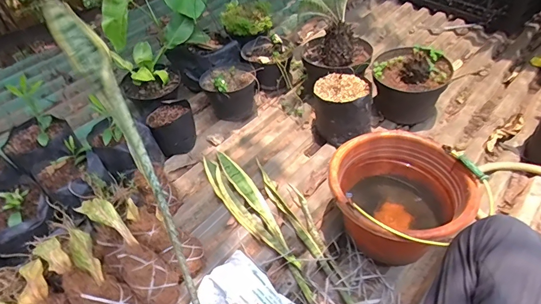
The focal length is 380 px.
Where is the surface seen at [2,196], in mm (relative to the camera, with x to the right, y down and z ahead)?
(-563, 94, 808)

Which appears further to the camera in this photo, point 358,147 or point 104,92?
point 358,147

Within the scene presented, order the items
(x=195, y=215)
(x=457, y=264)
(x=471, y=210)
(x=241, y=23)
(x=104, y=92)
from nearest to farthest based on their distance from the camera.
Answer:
(x=104, y=92), (x=457, y=264), (x=471, y=210), (x=195, y=215), (x=241, y=23)

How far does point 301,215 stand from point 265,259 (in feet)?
0.448

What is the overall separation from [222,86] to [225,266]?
521mm

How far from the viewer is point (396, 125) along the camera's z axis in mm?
1116

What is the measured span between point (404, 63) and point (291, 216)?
55.2 centimetres

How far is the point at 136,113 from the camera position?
44.66 inches

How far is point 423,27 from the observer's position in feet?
5.239

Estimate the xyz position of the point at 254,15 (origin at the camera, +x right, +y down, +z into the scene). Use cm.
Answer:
(-5.3, -46.2, 130.1)

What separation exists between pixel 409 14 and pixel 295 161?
3.383ft

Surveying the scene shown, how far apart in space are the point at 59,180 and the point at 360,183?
718 mm

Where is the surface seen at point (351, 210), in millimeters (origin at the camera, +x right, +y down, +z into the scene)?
(150, 110, 715)

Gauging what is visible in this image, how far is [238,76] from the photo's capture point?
118.0 centimetres

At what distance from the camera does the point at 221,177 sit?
3.325 ft

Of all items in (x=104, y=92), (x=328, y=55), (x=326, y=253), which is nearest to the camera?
(x=104, y=92)

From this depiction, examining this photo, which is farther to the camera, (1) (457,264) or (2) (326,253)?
(2) (326,253)

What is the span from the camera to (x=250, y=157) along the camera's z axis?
1.076 meters

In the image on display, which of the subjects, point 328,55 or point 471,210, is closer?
point 471,210

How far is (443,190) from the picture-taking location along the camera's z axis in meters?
0.821

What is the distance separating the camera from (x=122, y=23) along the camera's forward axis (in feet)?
3.601

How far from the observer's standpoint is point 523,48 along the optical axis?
1.467 metres

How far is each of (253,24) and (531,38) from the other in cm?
110.6
